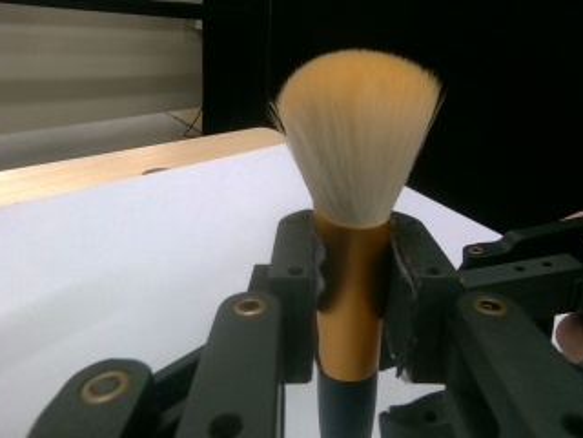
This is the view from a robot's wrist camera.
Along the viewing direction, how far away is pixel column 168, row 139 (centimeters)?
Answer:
About 192.7 cm.
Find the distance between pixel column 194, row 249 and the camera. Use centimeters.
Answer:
I'd estimate 35.2 cm.
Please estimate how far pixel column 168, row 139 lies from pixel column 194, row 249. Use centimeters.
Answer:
The distance is about 170.3 cm.
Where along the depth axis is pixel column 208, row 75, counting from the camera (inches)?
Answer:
I'd estimate 53.2 in.
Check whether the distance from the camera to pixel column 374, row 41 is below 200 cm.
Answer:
yes
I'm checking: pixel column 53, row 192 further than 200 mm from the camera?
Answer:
yes
